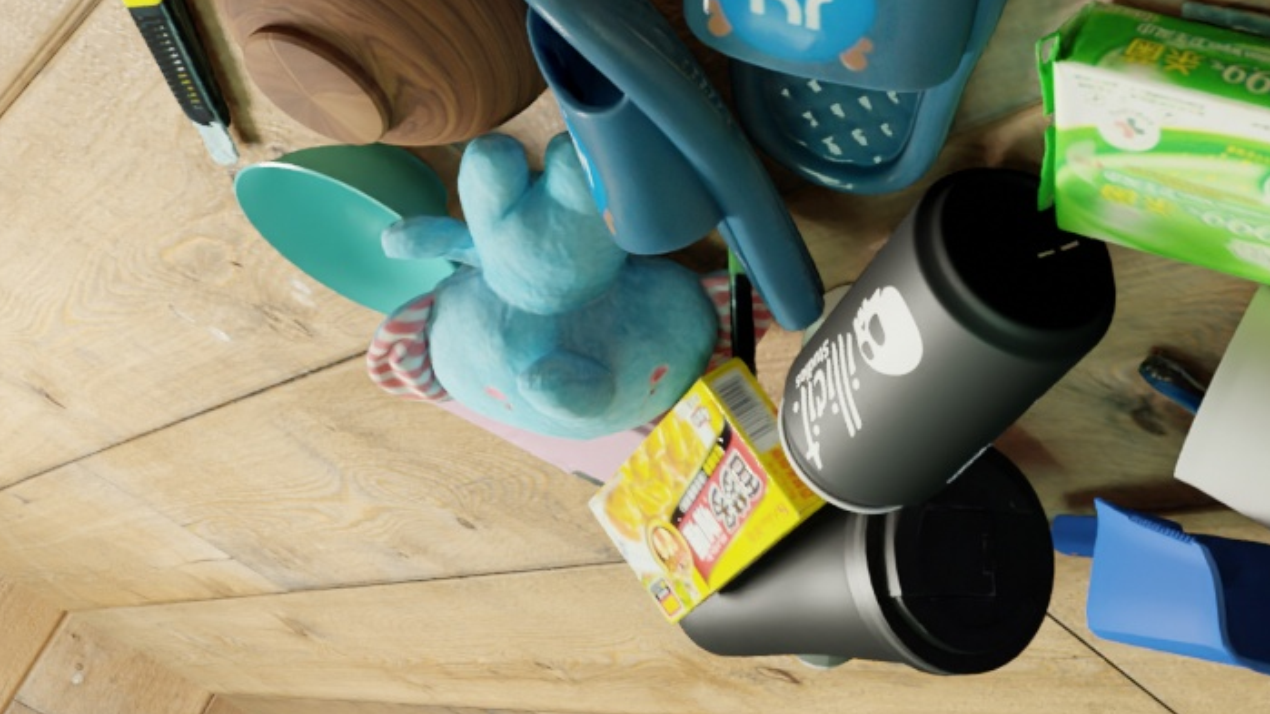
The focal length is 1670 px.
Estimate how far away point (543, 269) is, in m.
0.656
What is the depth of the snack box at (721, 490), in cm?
77.4
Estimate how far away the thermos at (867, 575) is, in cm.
81.1
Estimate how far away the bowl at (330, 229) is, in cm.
79.1
